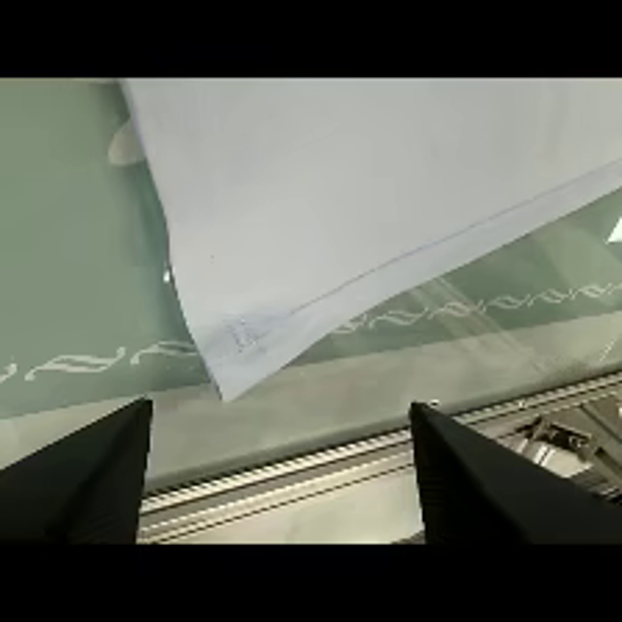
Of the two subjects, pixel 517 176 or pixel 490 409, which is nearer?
pixel 517 176

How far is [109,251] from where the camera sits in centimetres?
20.6

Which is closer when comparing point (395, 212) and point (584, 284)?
point (395, 212)

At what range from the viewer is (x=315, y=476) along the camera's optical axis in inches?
13.35

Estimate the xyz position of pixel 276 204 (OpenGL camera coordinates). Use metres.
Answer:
(-0.005, 0.040, -0.228)

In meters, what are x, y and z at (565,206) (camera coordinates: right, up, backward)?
(0.129, 0.054, -0.312)

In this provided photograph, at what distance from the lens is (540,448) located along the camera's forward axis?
45.5 cm

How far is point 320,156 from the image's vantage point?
0.226 m

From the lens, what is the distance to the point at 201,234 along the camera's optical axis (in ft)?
0.717

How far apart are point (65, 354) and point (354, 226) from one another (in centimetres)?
11.3

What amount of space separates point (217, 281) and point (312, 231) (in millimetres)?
40

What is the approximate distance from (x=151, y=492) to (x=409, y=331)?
0.136m

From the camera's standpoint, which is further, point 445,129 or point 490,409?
point 490,409

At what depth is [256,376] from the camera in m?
0.269

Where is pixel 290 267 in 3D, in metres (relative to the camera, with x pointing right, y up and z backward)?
(0.000, 0.020, -0.247)

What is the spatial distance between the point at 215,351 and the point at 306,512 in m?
0.149

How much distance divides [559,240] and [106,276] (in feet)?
0.732

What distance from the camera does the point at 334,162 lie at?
0.230 metres

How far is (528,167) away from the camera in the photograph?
0.930ft

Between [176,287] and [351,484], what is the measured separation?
18.5cm

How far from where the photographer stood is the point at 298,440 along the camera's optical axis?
0.317 meters
